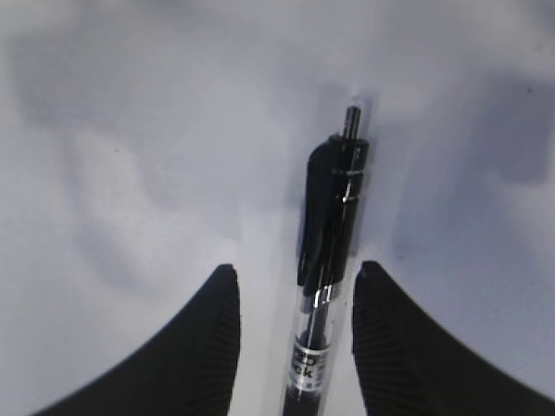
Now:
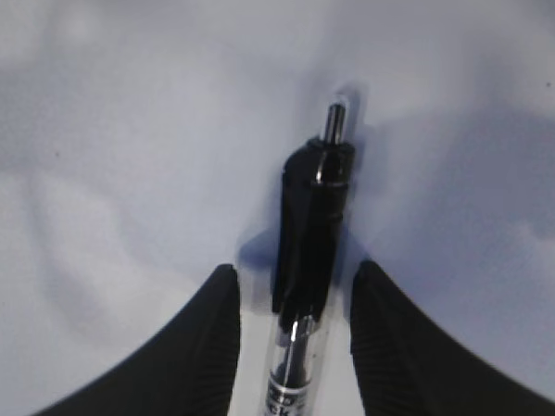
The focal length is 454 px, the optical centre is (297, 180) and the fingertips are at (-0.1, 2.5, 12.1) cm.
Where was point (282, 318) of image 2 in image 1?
[306, 288]
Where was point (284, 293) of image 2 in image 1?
[308, 266]
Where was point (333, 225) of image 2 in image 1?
[350, 207]
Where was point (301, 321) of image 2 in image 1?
[322, 290]
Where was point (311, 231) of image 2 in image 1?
[332, 211]
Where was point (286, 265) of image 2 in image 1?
[309, 243]
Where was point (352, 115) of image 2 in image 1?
[366, 115]
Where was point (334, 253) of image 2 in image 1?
[351, 230]
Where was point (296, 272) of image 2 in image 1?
[319, 247]
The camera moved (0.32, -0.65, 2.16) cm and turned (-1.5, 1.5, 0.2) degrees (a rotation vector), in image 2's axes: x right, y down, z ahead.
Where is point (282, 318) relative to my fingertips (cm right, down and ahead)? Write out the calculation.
Match in image 1: (306, 288)
Lens distortion: small
With the camera's turn undone = (306, 288) rotated by (1.5, -1.5, -0.2) degrees = (294, 275)
Parallax in y = 275 - 318 = -43 px
Pixels from centre = 275 - 180 = 95 px
Depth = (focal length × move down - pixels from centre × move ahead) / parallax = (454 × (-0.65) - 95 × 2.16) / (-43) = (-295.1 - 205.2) / (-43) = -500.3 / (-43) = 11.6 cm
Right of the camera = (x - centre x) × depth / focal length = (282 - 297) × 11.6 / 454 = -0.4 cm
Down from the camera = (y - centre y) × depth / focal length = (318 - 180) × 11.6 / 454 = 3.5 cm
From the fingertips = (right, down, depth) - fingertips = (-0.4, 3.5, 11.6) - (-0.1, 2.5, 12.1) = (-0.3, 1.0, -0.5) cm
Would the fingertips close on that exact spot? yes
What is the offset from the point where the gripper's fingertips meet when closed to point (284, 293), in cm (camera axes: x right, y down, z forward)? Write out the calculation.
Match in image 1: (308, 266)
Lens distortion: small
With the camera's turn undone = (308, 266) rotated by (1.5, -1.5, -0.2) degrees = (296, 254)
Parallax in y = 254 - 293 = -39 px
Pixels from centre = 254 - 180 = 74 px
Depth = (focal length × move down - pixels from centre × move ahead) / parallax = (454 × (-0.65) - 74 × 2.16) / (-39) = (-295.1 - 159.84) / (-39) = -454.94 / (-39) = 11.7 cm
Right of the camera = (x - centre x) × depth / focal length = (284 - 297) × 11.7 / 454 = -0.3 cm
Down from the camera = (y - centre y) × depth / focal length = (293 - 180) × 11.7 / 454 = 2.9 cm
From the fingertips = (right, down, depth) - fingertips = (-0.3, 2.9, 11.7) - (-0.1, 2.5, 12.1) = (-0.2, 0.4, -0.4) cm
Would the fingertips close on that exact spot? yes
